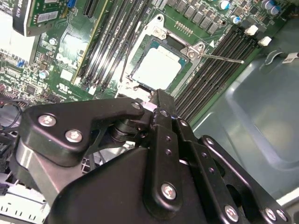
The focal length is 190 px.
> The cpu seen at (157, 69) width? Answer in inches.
The cpu seen at (157, 69): about 1.7 inches.
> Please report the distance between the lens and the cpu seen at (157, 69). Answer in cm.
22.0 centimeters.
